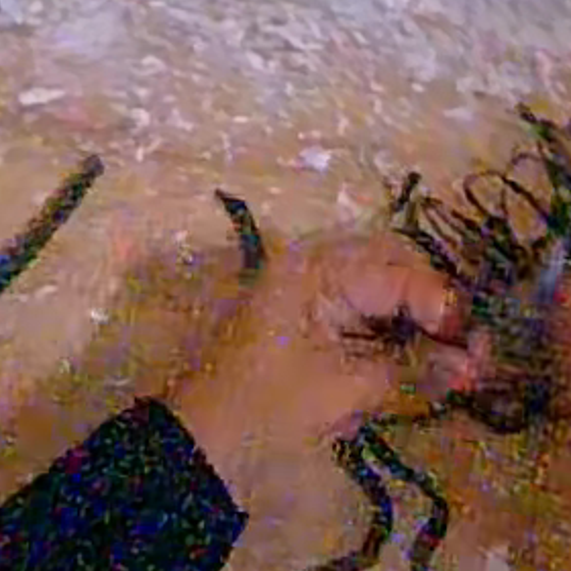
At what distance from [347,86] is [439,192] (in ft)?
0.245

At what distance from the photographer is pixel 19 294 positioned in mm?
501

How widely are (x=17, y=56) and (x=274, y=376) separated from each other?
196mm

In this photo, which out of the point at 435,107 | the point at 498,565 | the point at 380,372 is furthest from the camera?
the point at 435,107

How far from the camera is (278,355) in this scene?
48.5cm

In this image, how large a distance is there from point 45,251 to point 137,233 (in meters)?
0.038

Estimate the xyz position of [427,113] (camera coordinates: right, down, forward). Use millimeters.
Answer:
(62, -75, 545)

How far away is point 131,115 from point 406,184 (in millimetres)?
123

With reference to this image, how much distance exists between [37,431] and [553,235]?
0.715 feet

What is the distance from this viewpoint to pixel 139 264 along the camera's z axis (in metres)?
0.506

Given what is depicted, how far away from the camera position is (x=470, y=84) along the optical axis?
1.821 feet

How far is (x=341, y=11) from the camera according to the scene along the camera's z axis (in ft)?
1.903

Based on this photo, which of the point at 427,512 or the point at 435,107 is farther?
the point at 435,107

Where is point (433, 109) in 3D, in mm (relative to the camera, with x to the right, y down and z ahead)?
(65, -77, 547)

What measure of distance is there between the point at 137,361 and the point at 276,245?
0.075 meters

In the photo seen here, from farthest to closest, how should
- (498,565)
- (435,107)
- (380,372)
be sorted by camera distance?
(435,107)
(380,372)
(498,565)

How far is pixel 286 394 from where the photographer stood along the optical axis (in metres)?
0.475

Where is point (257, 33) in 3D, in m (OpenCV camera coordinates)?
(-0.012, -0.114, 0.575)

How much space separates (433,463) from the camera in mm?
455

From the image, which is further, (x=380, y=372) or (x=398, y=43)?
(x=398, y=43)

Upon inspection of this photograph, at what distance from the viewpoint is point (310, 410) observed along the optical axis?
46.9 cm

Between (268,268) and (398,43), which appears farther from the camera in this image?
(398,43)

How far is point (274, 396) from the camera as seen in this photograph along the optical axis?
18.66 inches
